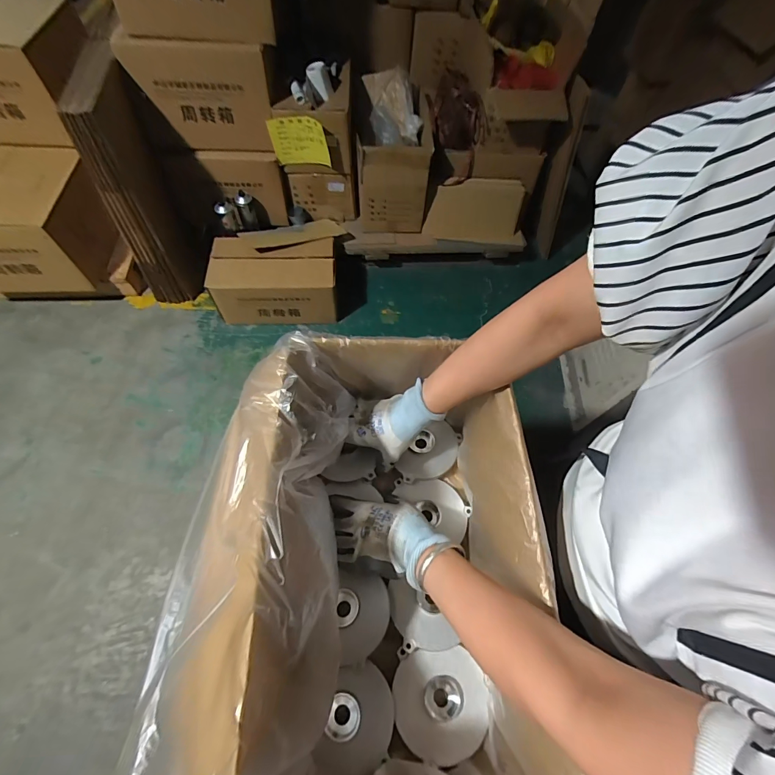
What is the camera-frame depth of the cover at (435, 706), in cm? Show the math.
Edges: (442, 650), (442, 767)
Real size across the line of sight ≈ 13.3 cm
Apparent size = 767 − 650 = 117 px
Focal length ≈ 380 px
Depth = focal length × real size ÷ apparent size = 380 × 13.3 ÷ 117 = 43.2 cm
